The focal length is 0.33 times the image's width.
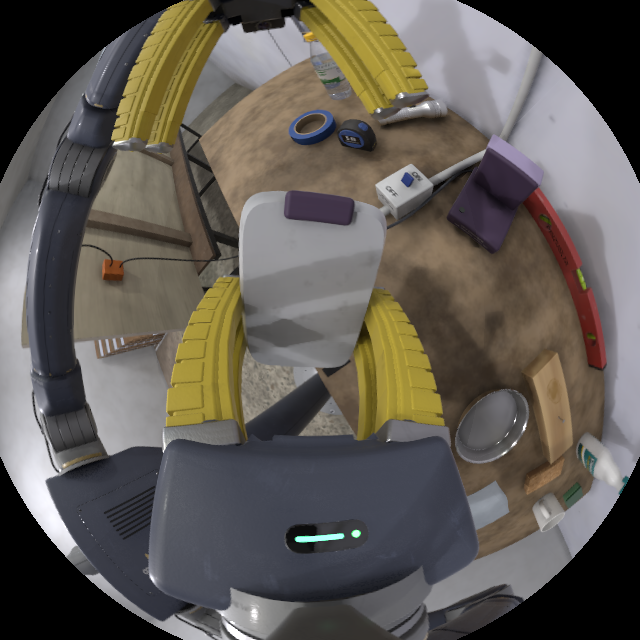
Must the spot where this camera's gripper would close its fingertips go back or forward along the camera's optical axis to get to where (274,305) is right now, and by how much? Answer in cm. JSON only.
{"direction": "back", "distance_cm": 3.3}

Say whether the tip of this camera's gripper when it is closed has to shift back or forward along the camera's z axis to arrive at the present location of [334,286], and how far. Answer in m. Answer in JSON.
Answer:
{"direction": "back", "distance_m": 0.036}

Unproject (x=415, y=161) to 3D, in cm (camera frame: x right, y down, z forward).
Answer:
(18.3, -30.3, 29.1)

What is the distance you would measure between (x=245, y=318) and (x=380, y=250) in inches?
3.29

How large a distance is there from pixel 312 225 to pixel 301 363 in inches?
3.56

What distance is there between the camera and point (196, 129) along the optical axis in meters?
1.896

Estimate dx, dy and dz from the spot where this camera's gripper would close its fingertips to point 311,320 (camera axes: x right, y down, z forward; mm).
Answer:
(7, 7, -24)

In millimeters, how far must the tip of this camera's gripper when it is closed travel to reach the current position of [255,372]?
1517

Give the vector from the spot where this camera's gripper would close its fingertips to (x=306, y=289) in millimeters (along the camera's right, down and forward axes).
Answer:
(5, -9, -36)

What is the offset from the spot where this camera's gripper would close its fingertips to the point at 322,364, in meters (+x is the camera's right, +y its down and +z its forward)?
(0.014, 0.038, -0.002)

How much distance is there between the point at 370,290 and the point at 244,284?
6.8 cm

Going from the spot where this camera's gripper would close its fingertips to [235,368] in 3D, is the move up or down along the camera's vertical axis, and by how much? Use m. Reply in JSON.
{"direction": "down", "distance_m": 0.034}

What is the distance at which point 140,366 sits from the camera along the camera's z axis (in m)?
1.868

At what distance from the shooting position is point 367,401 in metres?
0.102

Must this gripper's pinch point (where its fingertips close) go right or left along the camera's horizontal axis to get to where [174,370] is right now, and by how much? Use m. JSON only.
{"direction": "left", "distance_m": 0.042}

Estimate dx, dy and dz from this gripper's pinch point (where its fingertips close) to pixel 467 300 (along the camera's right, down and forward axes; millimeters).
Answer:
(253, -25, 137)

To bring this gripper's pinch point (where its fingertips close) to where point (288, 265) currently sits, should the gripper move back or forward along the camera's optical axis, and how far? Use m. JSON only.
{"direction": "back", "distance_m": 0.045}

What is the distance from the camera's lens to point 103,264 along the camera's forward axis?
1.301 ft

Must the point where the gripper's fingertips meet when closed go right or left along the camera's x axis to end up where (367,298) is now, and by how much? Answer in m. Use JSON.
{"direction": "right", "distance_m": 0.039}

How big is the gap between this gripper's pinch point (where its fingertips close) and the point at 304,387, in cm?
78.8
